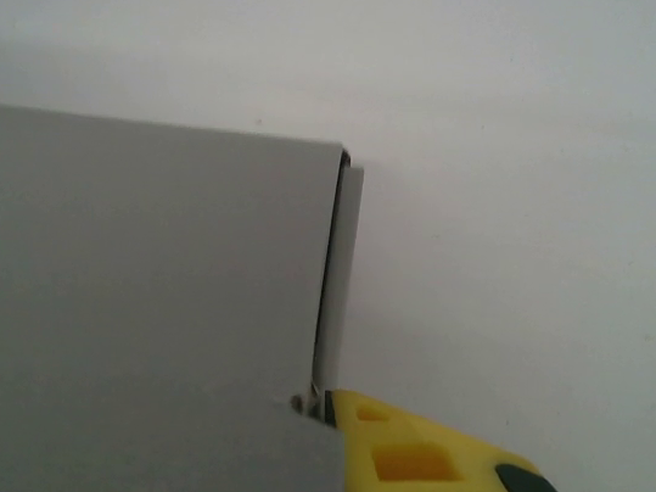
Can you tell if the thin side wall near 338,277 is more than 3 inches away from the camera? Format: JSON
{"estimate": true}

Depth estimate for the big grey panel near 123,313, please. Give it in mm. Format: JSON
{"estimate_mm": 133}

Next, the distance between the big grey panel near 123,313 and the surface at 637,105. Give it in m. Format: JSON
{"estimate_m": 0.225}

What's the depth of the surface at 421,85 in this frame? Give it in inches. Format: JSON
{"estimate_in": 8.3}

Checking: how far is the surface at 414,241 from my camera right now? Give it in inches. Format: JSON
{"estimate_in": 6.6}

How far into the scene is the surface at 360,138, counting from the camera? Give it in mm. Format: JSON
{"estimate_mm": 192}

